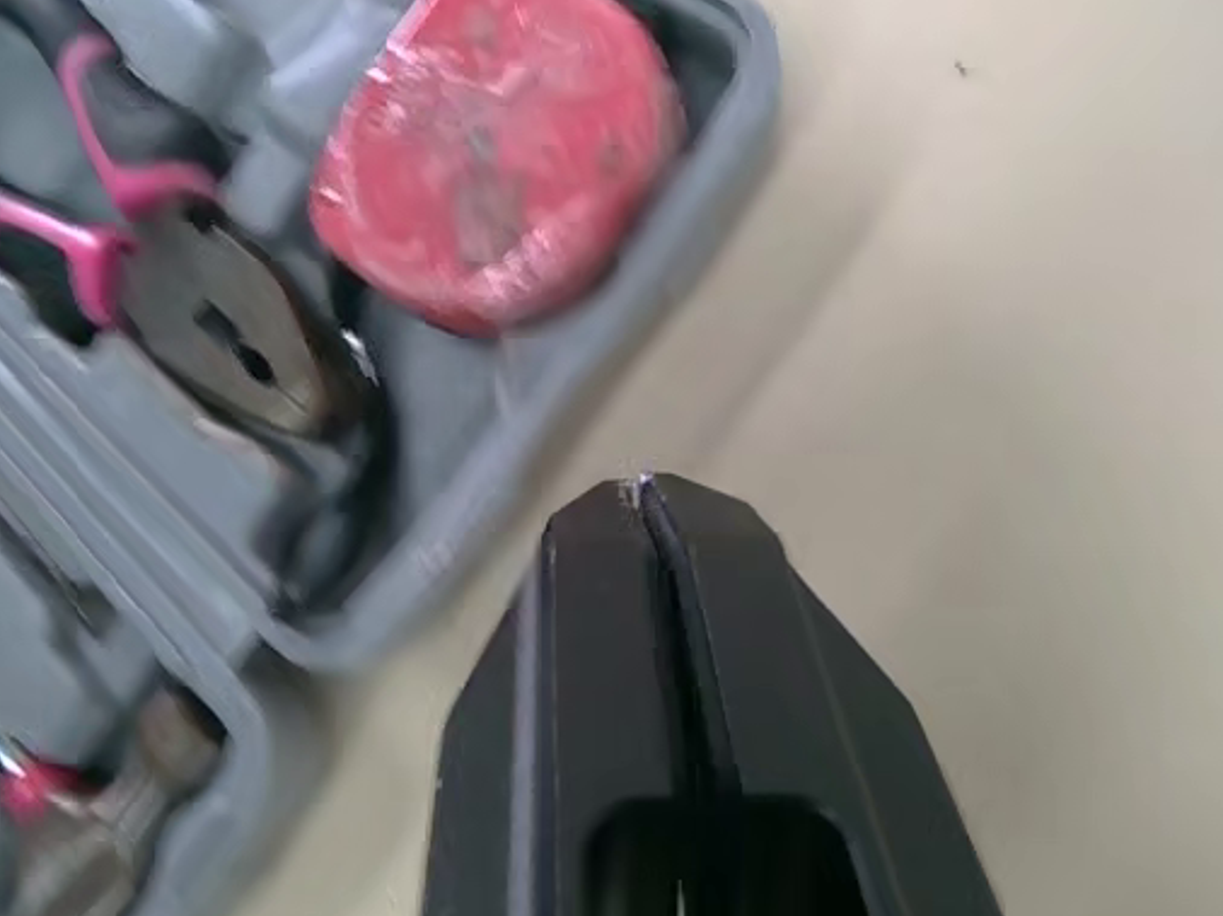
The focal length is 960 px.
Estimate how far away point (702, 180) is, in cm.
13.4
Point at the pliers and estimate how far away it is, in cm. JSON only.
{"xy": [206, 305], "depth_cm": 16.8}
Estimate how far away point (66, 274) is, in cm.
18.1
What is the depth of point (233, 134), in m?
0.177
